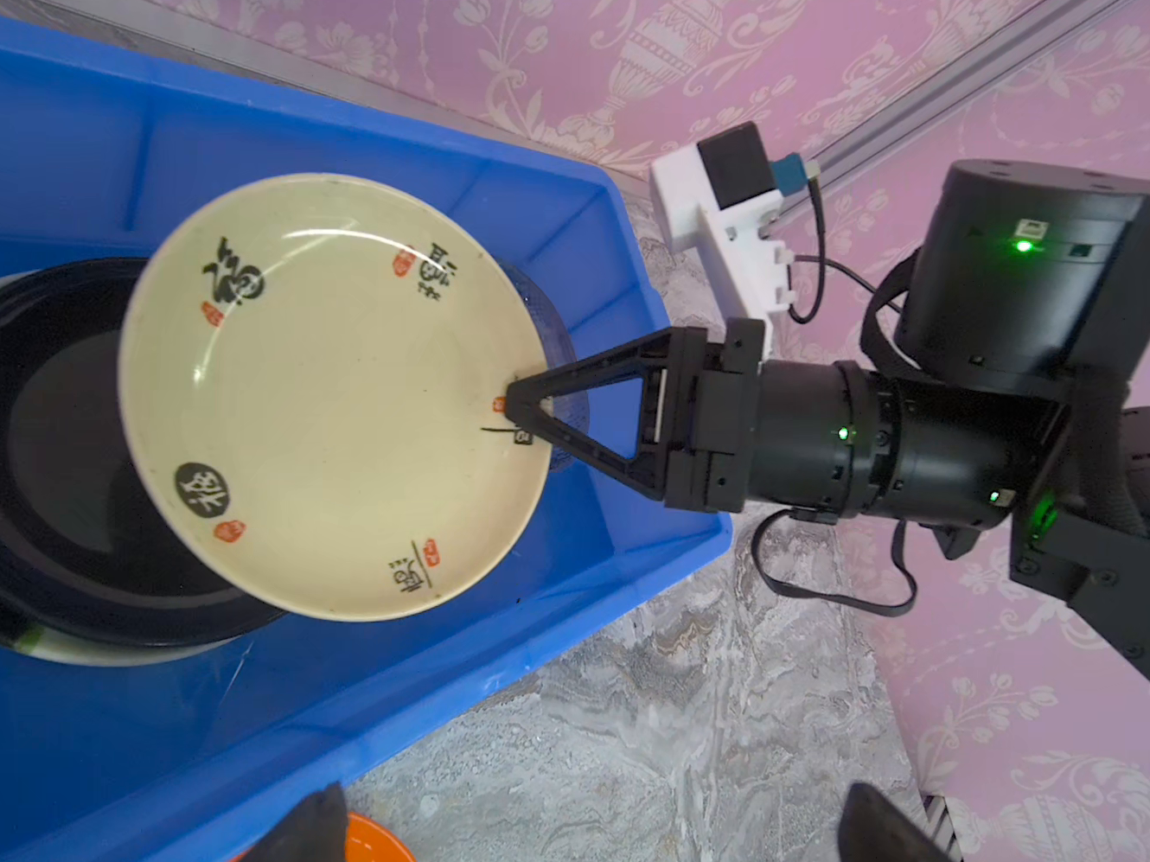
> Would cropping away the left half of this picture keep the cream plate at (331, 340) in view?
no
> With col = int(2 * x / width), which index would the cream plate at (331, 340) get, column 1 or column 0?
column 0
